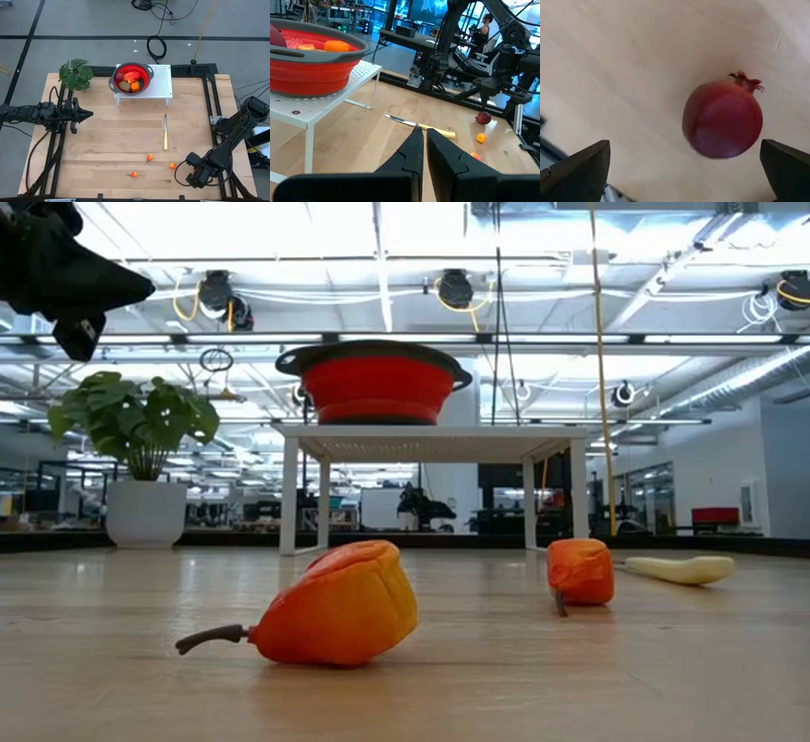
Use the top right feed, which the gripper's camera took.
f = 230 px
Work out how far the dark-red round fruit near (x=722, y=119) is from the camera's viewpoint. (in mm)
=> The dark-red round fruit near (x=722, y=119) sits about 120 millimeters away.
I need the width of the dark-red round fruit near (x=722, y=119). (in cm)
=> Close to 4.4 centimeters.
